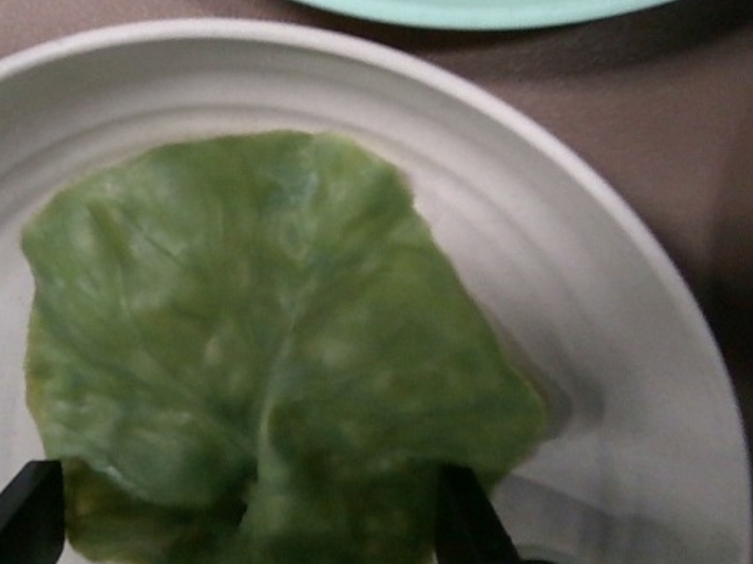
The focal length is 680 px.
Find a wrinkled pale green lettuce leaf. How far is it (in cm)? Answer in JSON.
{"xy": [262, 357], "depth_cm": 12.9}
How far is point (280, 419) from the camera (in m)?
0.129
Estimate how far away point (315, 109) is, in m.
0.123
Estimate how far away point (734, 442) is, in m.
0.121
